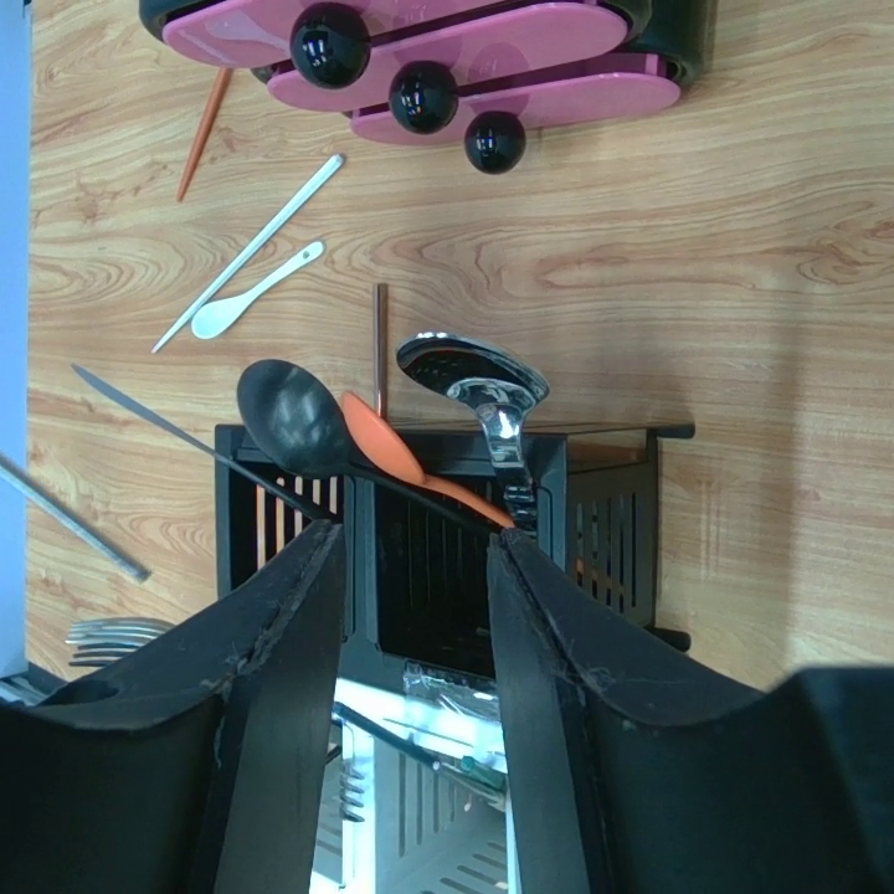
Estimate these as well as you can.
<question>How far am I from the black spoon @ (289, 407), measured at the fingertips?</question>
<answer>168mm</answer>
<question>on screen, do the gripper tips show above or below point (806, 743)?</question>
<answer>above</answer>
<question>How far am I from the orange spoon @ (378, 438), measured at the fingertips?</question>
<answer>138mm</answer>
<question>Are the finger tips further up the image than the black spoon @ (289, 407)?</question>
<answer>no</answer>
